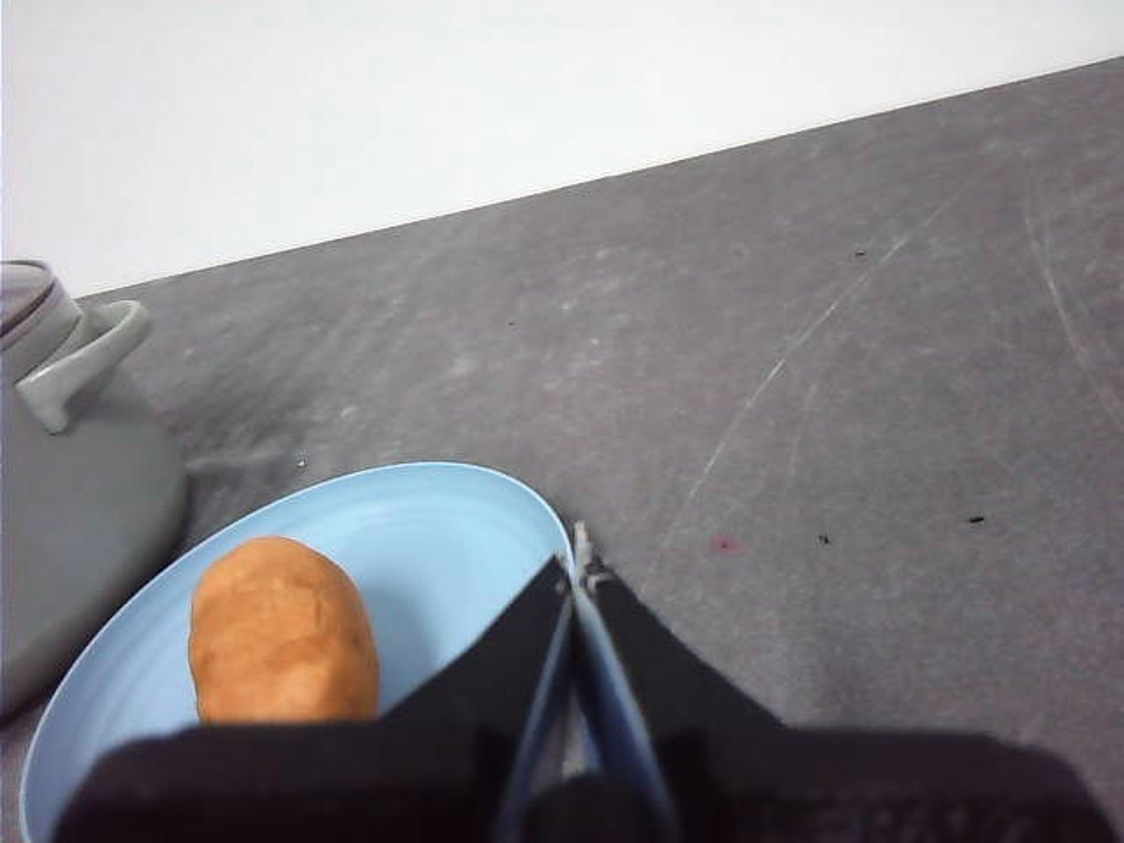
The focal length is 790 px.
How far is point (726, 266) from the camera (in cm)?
52.2
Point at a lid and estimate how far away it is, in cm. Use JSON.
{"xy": [25, 281], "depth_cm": 37.4}
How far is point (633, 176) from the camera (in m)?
0.742
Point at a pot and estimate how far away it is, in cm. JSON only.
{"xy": [92, 473], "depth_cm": 33.0}
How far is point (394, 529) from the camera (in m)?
0.354
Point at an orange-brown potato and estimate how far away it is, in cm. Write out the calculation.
Pixel: (283, 641)
Edge pixels: (192, 629), (369, 629)
Size in the image = 369 - 192 = 177 px
True size ~ 5.5 cm
Depth = focal length * true size / size in the image = 790 * 5.5 / 177 = 24.5 cm
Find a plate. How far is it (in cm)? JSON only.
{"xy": [439, 543], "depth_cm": 34.2}
